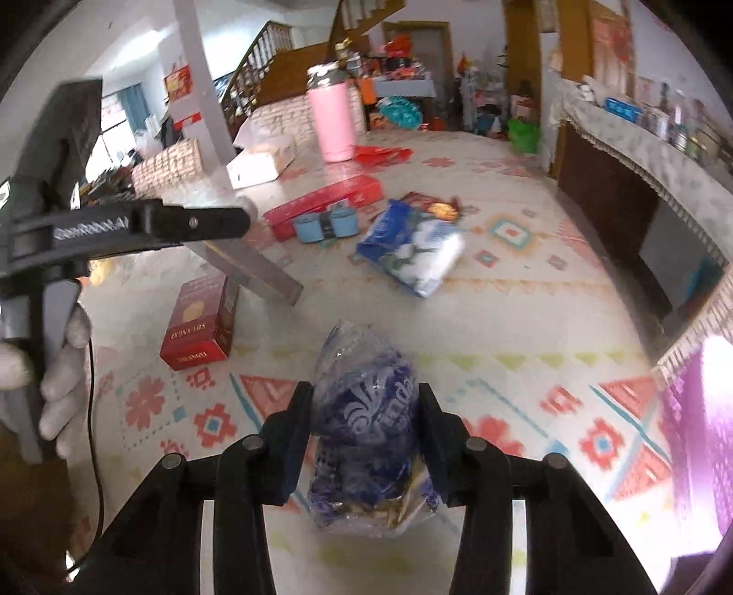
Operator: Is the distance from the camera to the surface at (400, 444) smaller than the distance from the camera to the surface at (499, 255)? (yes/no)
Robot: Yes.
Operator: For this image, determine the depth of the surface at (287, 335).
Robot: I'd estimate 7.9 inches.
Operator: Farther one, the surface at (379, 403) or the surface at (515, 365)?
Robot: The surface at (515, 365), by depth.
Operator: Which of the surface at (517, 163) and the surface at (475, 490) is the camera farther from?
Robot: The surface at (517, 163) is the more distant one.
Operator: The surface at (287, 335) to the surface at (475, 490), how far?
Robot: approx 6.7 inches
